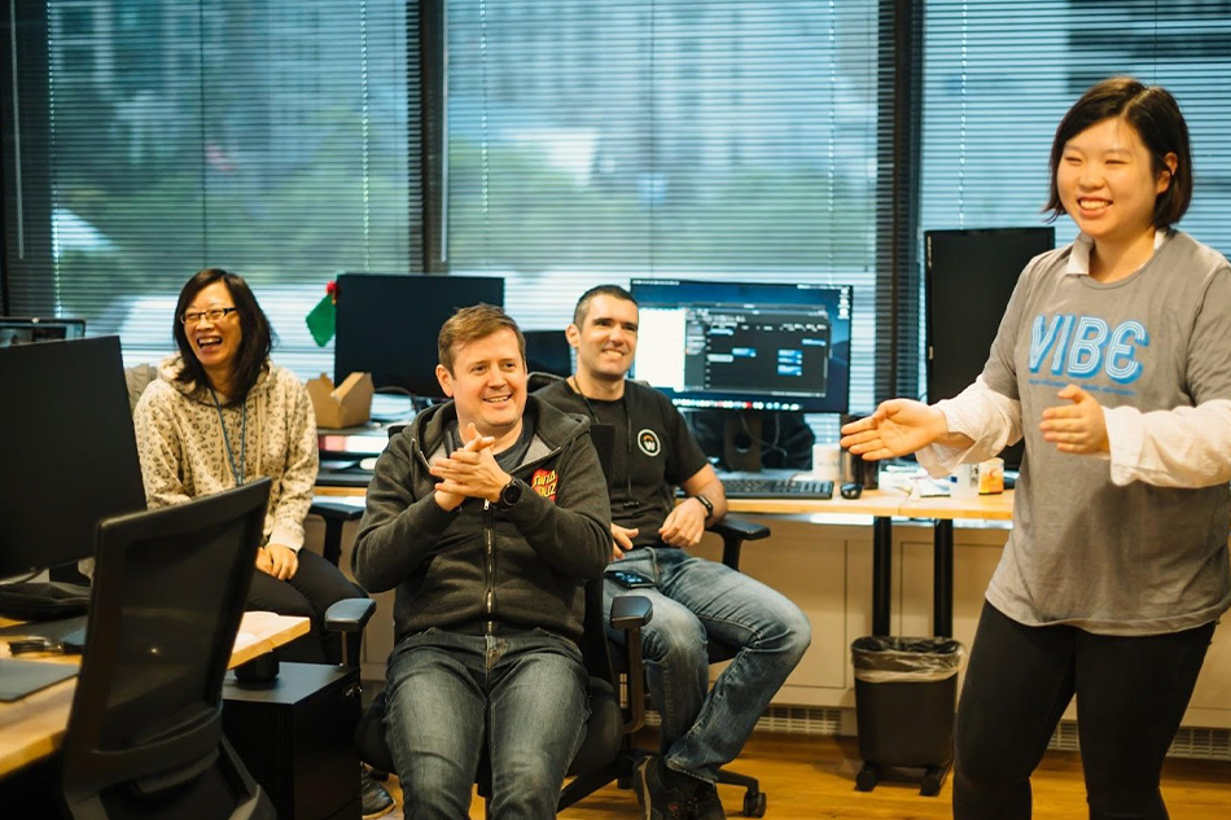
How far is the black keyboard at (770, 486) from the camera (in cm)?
364.1
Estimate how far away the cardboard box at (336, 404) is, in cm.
408.6
